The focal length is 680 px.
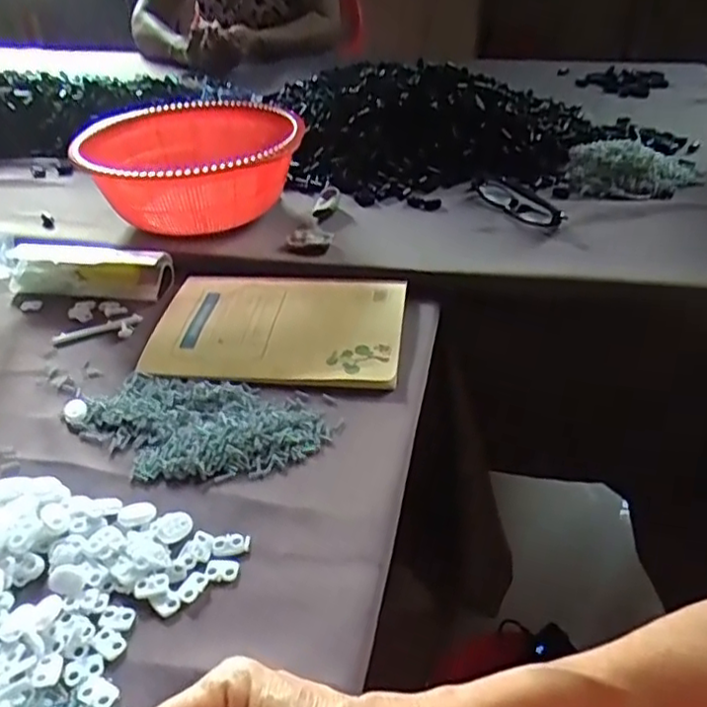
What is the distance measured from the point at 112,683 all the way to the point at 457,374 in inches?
17.20

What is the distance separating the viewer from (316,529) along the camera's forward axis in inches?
16.20

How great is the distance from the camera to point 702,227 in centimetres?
67.7

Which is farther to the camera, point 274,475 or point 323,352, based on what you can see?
point 323,352

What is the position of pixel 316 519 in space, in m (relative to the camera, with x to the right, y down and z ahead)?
(-0.023, 0.103, 0.418)

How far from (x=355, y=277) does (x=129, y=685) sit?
0.398 metres

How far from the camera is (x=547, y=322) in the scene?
58.0cm

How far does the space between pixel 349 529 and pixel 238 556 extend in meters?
0.067

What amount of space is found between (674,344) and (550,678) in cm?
36.6

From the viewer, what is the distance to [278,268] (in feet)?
2.176

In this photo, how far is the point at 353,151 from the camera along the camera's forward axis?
33.19 inches

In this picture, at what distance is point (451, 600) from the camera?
2.900 ft

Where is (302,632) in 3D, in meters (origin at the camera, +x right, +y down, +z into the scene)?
(-0.027, 0.146, 0.354)

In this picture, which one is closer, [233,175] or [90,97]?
[233,175]

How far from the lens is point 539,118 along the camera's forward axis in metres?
0.932

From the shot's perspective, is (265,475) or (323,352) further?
(323,352)

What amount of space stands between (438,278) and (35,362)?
360 millimetres

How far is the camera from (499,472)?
2.613 feet

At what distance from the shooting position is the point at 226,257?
0.675 meters

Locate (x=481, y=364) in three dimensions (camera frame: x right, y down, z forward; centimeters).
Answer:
(12.3, 1.1, 65.4)

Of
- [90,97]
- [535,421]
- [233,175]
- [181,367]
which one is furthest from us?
[90,97]

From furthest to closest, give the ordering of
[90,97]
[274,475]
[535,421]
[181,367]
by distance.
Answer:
[90,97], [535,421], [181,367], [274,475]

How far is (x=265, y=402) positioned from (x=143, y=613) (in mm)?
179
